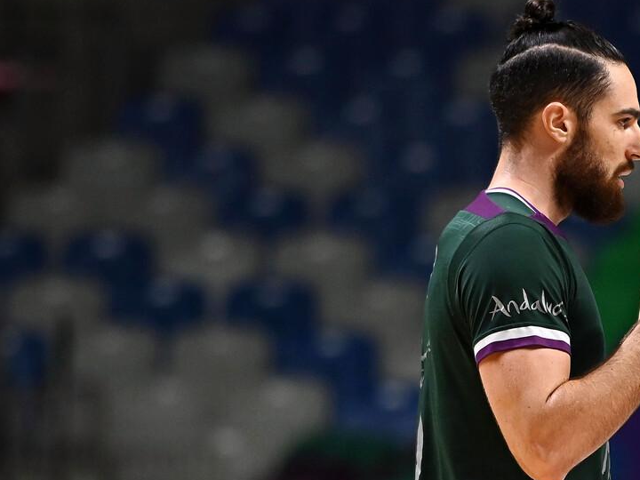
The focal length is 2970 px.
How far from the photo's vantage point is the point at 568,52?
6054 millimetres

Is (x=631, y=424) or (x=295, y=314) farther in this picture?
(x=295, y=314)

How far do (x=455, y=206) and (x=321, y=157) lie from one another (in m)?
2.22

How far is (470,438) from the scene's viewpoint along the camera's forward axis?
5.81 m

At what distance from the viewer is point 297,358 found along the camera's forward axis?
16.8m

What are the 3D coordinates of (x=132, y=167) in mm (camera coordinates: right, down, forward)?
(-1278, -495, 20340)

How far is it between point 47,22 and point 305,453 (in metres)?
9.42

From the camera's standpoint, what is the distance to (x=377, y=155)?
62.1 feet

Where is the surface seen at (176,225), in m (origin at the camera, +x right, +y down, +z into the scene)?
(-0.91, -0.09, 18.97)

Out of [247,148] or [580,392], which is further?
[247,148]

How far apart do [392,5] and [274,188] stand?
2.30 metres

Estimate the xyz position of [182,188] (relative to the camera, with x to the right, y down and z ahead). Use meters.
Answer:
(-0.90, -0.34, 19.55)

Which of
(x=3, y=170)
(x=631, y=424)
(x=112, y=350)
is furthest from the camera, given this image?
(x=3, y=170)

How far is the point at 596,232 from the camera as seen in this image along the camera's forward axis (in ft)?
51.6

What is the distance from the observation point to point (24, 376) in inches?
666

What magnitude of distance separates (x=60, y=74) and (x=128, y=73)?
808 millimetres

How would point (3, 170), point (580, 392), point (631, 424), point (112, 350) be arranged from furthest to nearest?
1. point (3, 170)
2. point (112, 350)
3. point (631, 424)
4. point (580, 392)

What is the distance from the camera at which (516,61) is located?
20.1 ft

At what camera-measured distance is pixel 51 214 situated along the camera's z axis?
19.6 m

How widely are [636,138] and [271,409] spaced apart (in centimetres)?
992

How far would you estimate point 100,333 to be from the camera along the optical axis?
1746cm

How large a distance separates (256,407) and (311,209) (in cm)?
280

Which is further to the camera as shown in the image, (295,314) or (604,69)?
(295,314)
